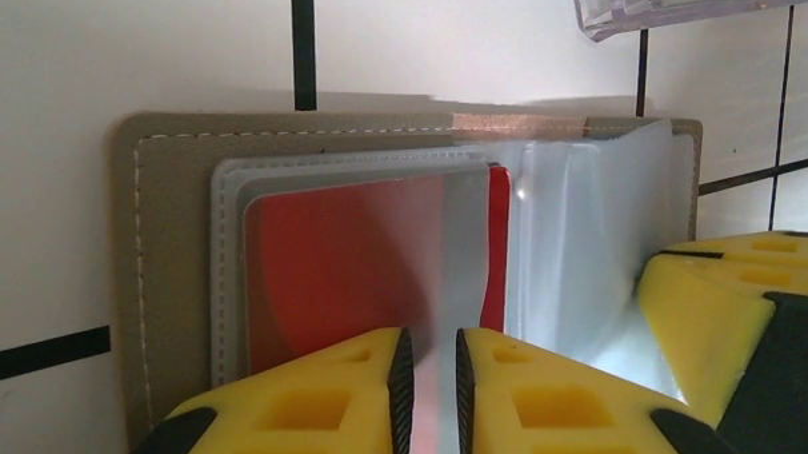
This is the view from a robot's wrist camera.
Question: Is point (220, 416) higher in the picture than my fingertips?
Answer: No.

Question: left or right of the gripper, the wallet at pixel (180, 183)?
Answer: Left.

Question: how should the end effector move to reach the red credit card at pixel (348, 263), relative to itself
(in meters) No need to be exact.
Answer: Left: 0.01 meters / up: 0.02 meters / forward: 0.00 meters.

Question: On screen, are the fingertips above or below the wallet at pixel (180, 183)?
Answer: Below.

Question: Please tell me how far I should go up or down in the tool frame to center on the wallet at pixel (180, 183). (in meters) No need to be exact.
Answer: Up: 0.04 meters.

